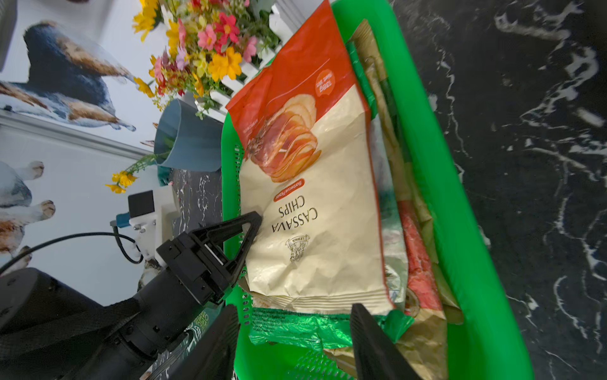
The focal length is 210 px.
How far forward until the jaws are level with the green basket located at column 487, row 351? Report lengths in inches.
Answer:
It's 0.4 inches.
Which way and how far, horizontally and vertically, to line the fingers up with the green basket? Report lengths in inches.
Answer:
Move 4.4 inches right and 1.7 inches down.
